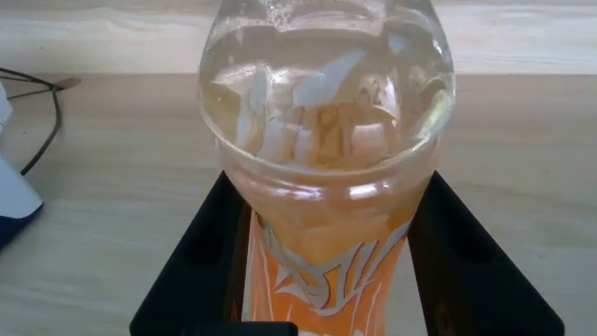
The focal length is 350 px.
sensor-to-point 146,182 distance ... 13.5 in.
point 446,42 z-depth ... 17.6 in.
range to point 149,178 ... 13.7 in.
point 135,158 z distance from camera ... 14.8 in.
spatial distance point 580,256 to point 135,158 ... 15.9 in.
